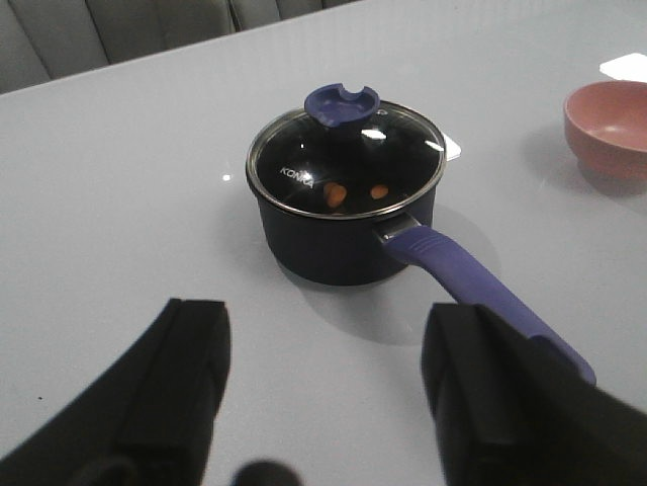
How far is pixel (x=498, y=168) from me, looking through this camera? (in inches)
21.3 in

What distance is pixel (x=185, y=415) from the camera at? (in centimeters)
7.6 cm

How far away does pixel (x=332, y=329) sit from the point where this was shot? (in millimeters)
406 mm

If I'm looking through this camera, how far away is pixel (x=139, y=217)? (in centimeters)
52.7 cm

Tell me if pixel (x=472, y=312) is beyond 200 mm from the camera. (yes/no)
No

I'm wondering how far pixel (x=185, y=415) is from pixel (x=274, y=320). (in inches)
13.6 in

